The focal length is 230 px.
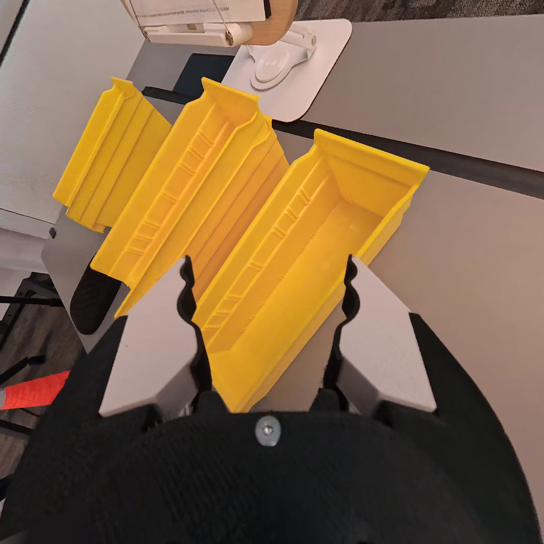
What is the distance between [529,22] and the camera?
0.235 metres

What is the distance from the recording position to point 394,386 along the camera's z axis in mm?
62

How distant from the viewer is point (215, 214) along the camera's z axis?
263mm

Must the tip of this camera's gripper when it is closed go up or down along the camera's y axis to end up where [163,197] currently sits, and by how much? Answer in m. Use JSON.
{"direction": "up", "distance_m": 0.089}

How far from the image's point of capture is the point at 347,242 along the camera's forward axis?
0.913 feet

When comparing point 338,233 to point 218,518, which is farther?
point 338,233

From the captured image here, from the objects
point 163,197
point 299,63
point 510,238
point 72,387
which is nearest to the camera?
point 72,387

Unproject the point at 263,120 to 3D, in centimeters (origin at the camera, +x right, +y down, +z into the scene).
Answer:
(-0.9, -15.8, 23.9)

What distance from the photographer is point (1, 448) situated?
6.761ft

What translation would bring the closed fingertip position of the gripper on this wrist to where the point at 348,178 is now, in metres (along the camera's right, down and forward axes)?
(0.082, -0.085, 0.088)

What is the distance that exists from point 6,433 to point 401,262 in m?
2.629

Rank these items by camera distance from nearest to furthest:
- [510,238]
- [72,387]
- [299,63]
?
[72,387] < [510,238] < [299,63]

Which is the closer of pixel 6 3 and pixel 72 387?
pixel 72 387

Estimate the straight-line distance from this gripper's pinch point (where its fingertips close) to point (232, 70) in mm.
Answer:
479

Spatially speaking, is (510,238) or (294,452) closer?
(294,452)

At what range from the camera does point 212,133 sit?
30.6 cm

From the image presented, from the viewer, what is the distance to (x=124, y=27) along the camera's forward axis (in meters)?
2.101

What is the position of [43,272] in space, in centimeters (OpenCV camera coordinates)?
(-226.9, 1.0, 227.0)

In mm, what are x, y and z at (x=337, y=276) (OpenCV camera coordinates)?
(79, 5, 276)

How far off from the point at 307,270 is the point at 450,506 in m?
0.260

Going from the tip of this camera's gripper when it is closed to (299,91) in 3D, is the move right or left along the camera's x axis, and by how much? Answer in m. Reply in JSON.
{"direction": "right", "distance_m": 0.045}

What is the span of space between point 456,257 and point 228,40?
32.7cm

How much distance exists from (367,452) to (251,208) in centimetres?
28.4

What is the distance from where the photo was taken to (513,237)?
211mm

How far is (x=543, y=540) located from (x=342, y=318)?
0.701ft

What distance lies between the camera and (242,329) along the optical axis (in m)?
0.315

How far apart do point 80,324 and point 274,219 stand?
53.1 centimetres
